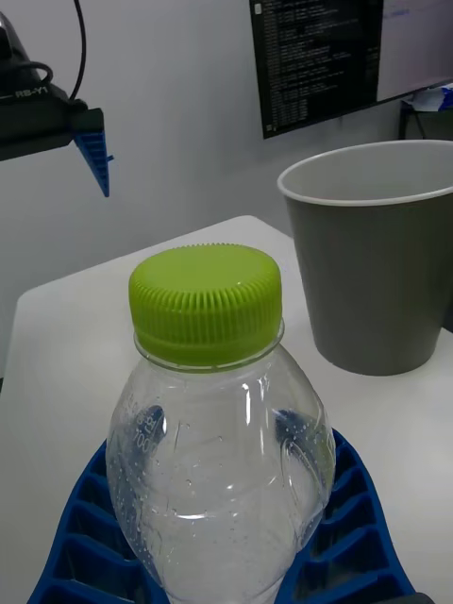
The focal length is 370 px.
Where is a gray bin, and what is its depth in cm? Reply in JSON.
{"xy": [375, 248], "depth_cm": 33.8}
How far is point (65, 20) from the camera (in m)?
1.303
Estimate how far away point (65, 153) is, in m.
1.480
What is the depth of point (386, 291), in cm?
36.6
